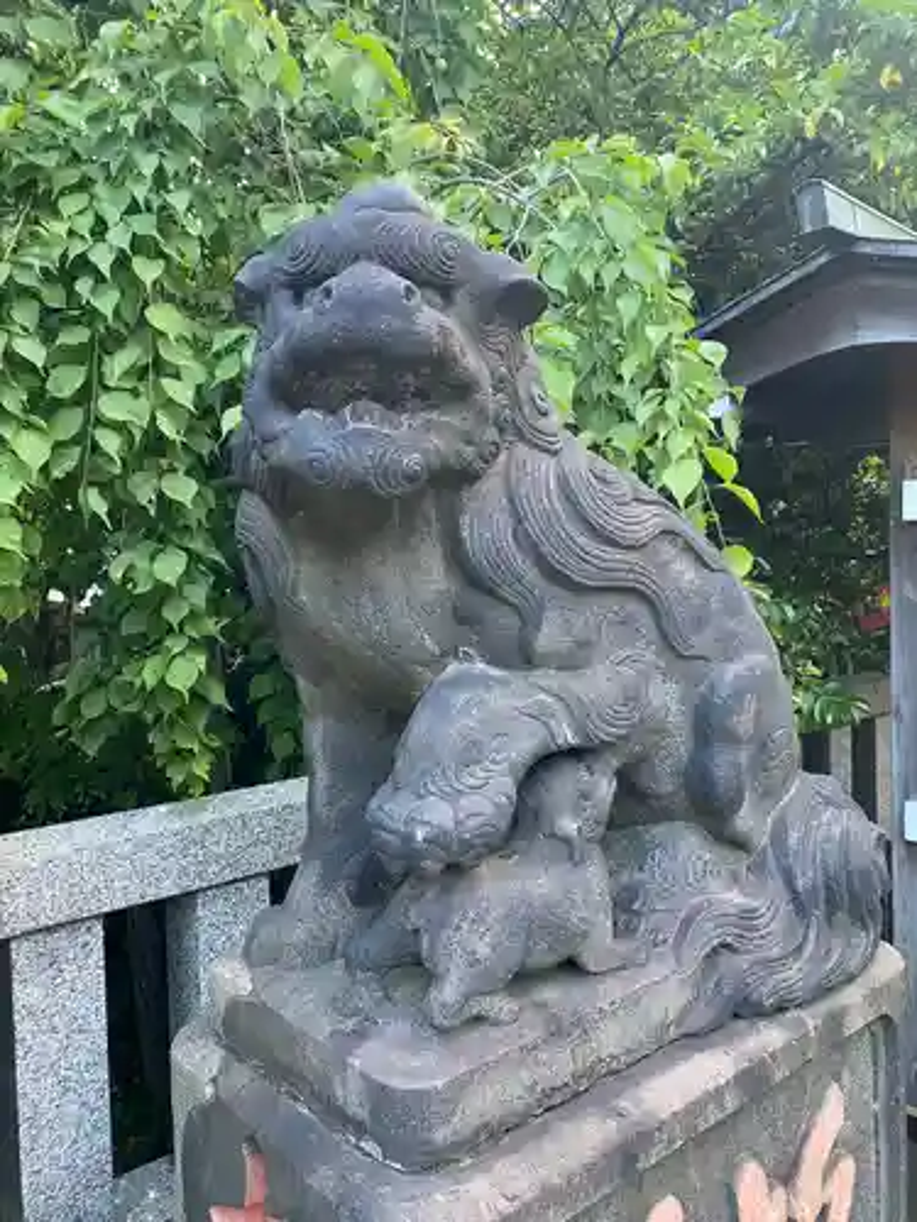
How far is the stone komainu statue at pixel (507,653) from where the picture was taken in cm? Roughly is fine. About 184 cm.
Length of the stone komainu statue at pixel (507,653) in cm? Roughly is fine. About 94 cm.
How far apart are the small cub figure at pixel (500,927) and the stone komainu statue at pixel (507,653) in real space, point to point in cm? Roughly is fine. About 30 cm.
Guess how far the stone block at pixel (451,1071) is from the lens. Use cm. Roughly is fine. About 164 cm.
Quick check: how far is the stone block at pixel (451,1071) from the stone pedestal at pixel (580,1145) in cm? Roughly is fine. About 16 cm.
